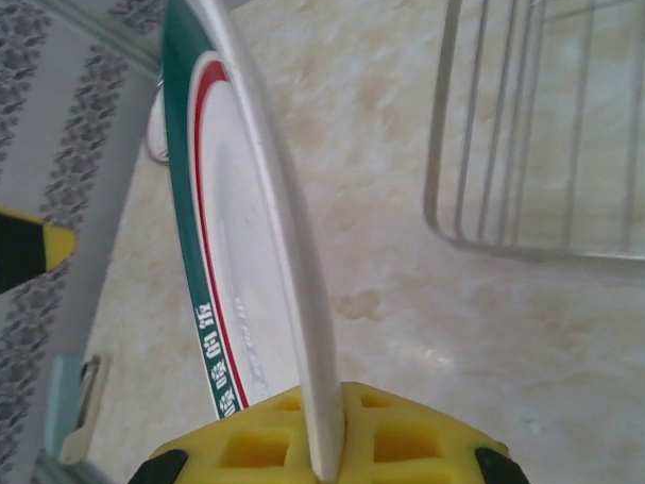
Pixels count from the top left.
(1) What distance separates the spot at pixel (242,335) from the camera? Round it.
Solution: 19 centimetres.
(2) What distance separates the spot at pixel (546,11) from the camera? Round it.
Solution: 33 centimetres.
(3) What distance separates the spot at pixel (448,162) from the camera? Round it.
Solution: 35 centimetres.
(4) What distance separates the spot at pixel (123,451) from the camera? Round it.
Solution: 54 centimetres.
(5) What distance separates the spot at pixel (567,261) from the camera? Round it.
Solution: 28 centimetres.
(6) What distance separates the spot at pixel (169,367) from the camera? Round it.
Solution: 52 centimetres.
